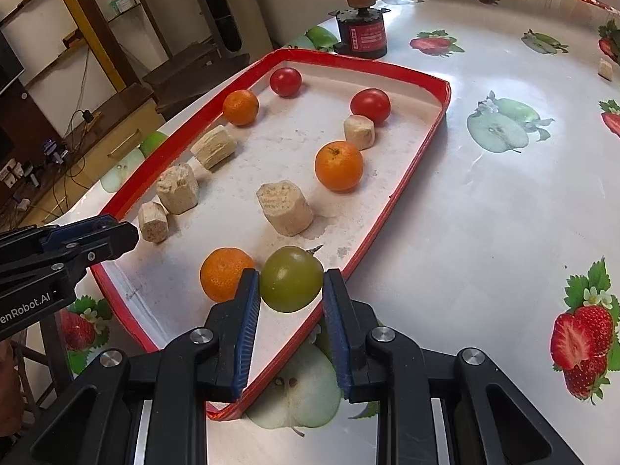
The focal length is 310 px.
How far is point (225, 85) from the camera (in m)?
0.33
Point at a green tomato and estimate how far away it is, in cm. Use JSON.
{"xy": [290, 277], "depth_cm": 11.4}
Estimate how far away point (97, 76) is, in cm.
158.3
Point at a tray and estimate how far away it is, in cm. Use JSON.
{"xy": [153, 292], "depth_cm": 20.5}
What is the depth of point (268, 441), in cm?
12.8
